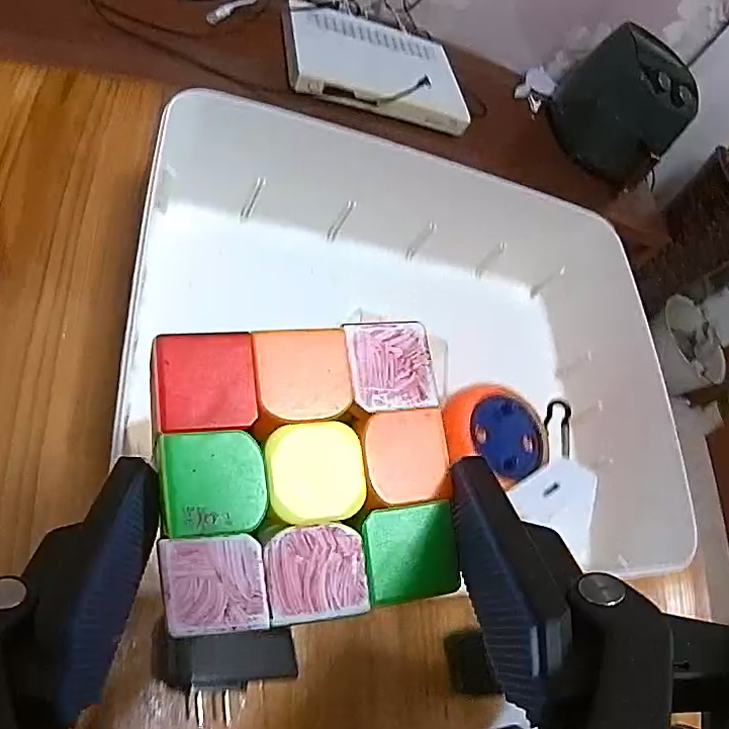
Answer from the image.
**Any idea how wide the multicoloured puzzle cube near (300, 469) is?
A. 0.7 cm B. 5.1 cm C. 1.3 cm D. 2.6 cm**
B. 5.1 cm

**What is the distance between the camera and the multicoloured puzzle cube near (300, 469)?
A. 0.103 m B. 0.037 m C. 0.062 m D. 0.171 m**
A. 0.103 m

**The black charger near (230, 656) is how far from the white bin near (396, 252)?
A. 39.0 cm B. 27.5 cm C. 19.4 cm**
B. 27.5 cm

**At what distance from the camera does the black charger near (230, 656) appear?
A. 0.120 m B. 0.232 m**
B. 0.232 m

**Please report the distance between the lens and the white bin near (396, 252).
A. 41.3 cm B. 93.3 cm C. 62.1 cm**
A. 41.3 cm

